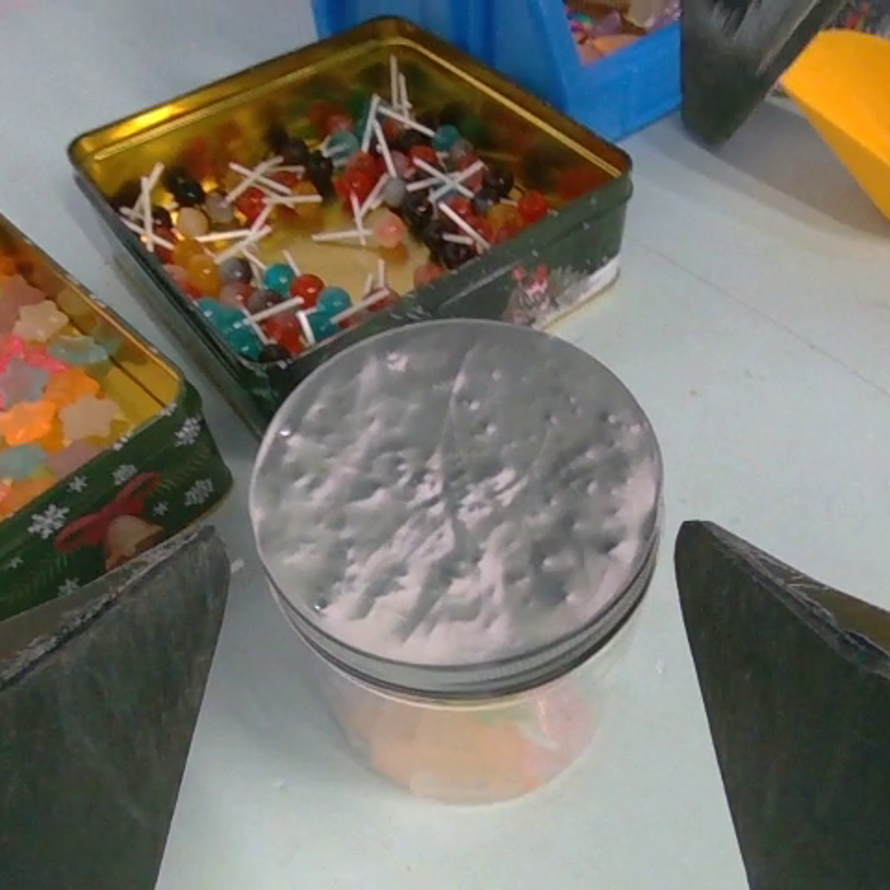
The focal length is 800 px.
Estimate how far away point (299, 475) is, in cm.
16.3
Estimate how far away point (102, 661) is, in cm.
9.8
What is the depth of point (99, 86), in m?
0.454
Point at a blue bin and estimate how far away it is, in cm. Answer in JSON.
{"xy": [616, 91], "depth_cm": 34.7}
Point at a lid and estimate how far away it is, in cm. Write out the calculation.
Position in the image: (458, 483)
Edge pixels: (251, 507), (659, 507)
Size in the image = 659 − 251 = 408 px
Physical size ≈ 8.0 cm
Depth = focal length × physical size / size in the image = 800 × 8.0 / 408 = 15.7 cm
